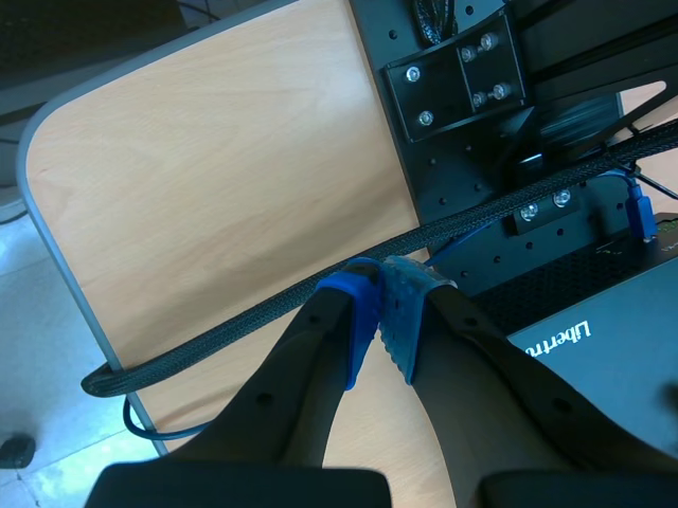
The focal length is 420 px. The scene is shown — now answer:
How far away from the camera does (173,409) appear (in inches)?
11.61

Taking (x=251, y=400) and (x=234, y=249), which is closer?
(x=251, y=400)

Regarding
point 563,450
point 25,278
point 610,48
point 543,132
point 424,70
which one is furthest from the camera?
point 25,278

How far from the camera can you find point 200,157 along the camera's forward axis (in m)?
0.270

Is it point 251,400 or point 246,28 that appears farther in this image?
point 246,28

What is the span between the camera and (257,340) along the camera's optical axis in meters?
0.300

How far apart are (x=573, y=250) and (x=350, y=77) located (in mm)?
224

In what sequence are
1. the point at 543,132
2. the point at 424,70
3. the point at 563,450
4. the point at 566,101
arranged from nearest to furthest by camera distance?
the point at 563,450
the point at 566,101
the point at 543,132
the point at 424,70

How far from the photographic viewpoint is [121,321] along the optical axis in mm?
277

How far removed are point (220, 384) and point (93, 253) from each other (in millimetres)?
123

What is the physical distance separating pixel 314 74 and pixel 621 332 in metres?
0.269

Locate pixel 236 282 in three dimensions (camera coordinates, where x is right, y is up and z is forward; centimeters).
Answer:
(-7.3, -1.4, 28.9)

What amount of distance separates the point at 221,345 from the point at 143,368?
0.051m

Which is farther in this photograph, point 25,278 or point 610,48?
point 25,278

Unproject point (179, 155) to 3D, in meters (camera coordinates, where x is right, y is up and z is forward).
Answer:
(-0.105, 0.069, 0.267)

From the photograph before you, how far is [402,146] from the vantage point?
29.3 centimetres

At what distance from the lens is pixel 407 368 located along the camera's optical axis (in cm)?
11.3

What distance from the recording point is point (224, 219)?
28.0 cm

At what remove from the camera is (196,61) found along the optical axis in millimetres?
260

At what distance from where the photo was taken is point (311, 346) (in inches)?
3.28

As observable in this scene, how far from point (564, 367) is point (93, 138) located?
333mm

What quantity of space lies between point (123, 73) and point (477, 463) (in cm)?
28.0

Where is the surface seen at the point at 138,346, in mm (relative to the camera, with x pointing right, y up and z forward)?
(-139, -58, 282)
